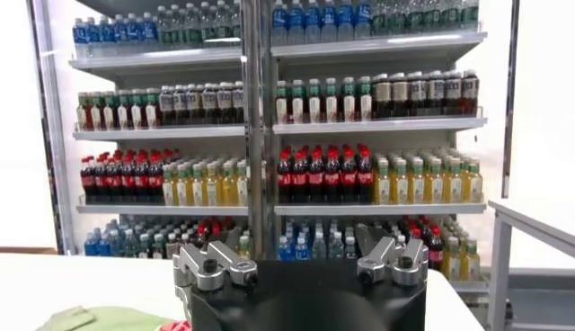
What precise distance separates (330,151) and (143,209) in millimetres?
907

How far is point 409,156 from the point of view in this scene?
1327 millimetres

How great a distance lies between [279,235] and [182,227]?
525 millimetres

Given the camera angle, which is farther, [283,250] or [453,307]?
[283,250]

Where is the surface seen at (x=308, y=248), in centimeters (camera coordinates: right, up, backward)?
(8.0, -35.7, -133.8)

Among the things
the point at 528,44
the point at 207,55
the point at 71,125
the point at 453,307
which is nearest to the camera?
the point at 453,307

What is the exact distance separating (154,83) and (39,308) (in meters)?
1.411

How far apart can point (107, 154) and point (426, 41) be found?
1614 mm

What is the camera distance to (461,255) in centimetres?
122.8

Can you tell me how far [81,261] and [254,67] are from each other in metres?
0.859

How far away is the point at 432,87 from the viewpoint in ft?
4.010

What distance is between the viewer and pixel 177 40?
1.371 m

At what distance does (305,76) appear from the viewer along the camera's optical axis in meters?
1.542

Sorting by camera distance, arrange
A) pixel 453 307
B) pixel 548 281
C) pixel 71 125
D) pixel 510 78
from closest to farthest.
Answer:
1. pixel 453 307
2. pixel 510 78
3. pixel 548 281
4. pixel 71 125

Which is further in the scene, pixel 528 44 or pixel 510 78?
pixel 528 44

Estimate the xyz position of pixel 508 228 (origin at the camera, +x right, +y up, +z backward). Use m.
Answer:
(0.751, -0.206, -1.020)

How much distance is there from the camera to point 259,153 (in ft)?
3.974

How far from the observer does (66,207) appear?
2065 mm

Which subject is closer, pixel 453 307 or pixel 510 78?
pixel 453 307

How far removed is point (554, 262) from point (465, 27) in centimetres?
143.9

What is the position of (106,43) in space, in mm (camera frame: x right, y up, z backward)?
(-886, 602, -1419)

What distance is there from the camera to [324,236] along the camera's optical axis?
1.413 metres

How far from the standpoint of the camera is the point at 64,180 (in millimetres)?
2056
